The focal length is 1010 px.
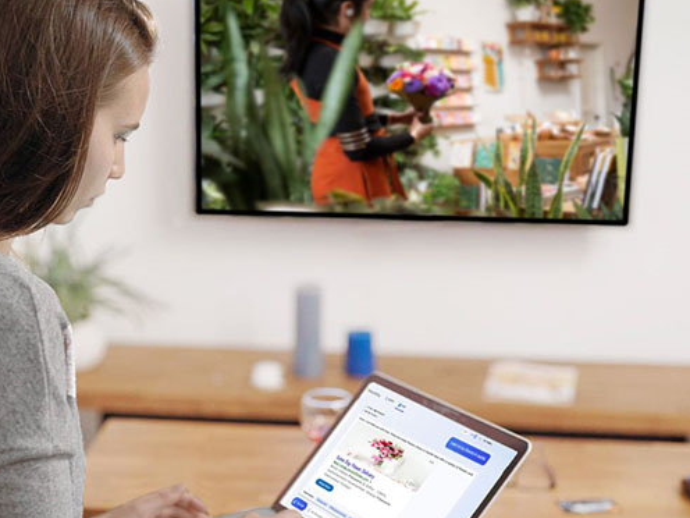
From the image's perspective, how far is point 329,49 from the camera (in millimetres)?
2956

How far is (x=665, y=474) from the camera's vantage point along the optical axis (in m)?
2.13

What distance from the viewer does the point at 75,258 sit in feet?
10.5

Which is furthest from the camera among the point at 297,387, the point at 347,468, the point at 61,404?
the point at 297,387

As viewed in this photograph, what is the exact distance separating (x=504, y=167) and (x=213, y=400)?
3.58 feet

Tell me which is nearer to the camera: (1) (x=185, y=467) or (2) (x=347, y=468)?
(2) (x=347, y=468)

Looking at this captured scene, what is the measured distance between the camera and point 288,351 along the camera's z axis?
3.25 m

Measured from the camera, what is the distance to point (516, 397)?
2848 millimetres

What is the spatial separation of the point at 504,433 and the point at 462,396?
4.69ft

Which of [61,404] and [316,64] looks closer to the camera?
[61,404]

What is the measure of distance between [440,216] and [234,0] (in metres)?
0.89

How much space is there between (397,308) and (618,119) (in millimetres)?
880

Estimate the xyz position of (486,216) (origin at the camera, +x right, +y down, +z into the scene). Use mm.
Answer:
(420, -128, 3058)

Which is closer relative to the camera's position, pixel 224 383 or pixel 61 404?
pixel 61 404

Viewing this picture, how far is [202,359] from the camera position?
10.3 feet

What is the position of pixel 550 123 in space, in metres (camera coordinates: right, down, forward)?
(0.60, -0.40, 2.99)

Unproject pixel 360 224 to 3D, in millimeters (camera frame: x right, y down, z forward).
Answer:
(49, -108, 3188)

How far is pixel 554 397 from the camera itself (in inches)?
113

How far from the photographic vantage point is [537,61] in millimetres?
2955

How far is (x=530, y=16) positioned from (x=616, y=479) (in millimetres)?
1410

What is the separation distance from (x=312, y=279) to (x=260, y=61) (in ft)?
2.36

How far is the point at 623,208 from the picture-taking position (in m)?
3.01

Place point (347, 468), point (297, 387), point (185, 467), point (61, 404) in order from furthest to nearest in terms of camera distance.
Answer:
point (297, 387)
point (185, 467)
point (347, 468)
point (61, 404)
